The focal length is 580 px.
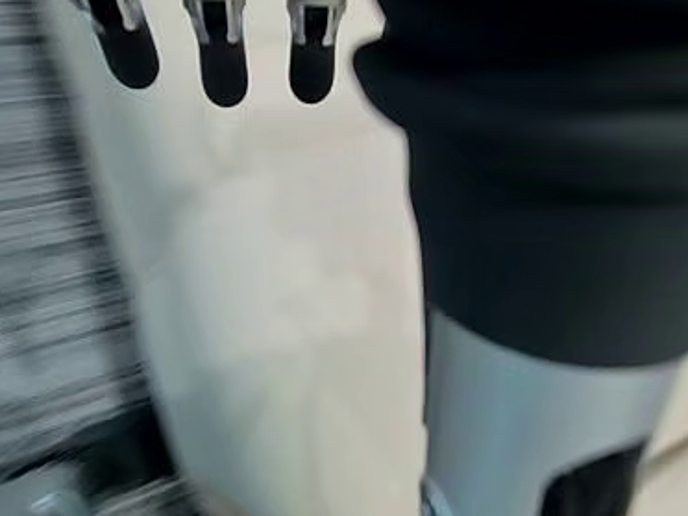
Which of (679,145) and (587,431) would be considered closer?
(679,145)

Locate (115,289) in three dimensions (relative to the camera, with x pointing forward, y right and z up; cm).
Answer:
(69.8, -28.6, -3.9)

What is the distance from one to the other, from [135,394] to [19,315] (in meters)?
0.165

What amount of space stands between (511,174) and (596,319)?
0.079 feet

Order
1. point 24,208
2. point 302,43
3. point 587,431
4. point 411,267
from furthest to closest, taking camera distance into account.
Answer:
point 24,208
point 411,267
point 302,43
point 587,431

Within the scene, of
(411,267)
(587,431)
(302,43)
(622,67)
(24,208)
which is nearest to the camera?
(622,67)

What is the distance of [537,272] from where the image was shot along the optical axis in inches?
3.03

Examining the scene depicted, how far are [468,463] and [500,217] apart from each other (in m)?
0.046

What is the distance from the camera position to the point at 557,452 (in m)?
0.091

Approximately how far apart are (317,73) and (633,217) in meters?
0.146

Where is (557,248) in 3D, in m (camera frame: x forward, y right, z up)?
(0.074, 0.026, 0.001)

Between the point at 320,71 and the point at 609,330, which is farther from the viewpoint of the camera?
the point at 320,71

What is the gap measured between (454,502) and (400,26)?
3.16 inches

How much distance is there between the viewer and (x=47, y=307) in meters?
0.653

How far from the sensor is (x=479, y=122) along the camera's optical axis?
0.066 metres

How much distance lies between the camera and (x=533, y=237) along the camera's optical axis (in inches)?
2.93

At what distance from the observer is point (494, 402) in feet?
0.297

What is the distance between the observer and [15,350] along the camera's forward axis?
2.060 ft

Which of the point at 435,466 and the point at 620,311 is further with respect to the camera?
the point at 435,466

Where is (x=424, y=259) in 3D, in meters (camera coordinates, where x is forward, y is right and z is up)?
(0.088, 0.012, 0.000)

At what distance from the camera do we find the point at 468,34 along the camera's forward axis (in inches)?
2.49

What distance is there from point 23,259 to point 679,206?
0.720 m

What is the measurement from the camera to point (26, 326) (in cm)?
63.9
